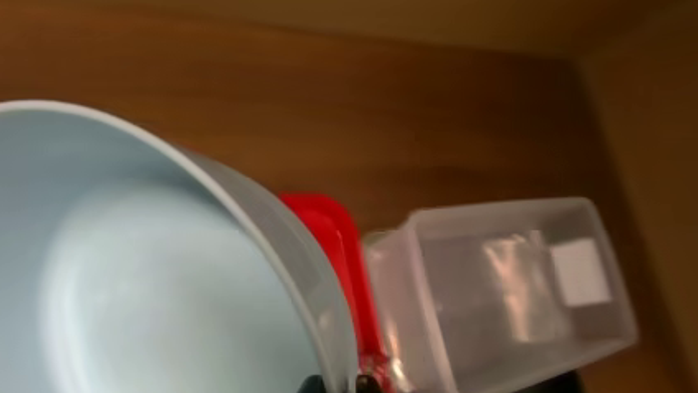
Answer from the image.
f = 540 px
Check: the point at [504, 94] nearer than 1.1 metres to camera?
Yes.
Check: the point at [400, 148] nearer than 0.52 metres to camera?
No.
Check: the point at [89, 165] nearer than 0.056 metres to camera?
No.
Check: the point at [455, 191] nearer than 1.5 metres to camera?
Yes.
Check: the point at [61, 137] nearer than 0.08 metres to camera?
No.
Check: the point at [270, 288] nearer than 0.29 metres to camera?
Yes.
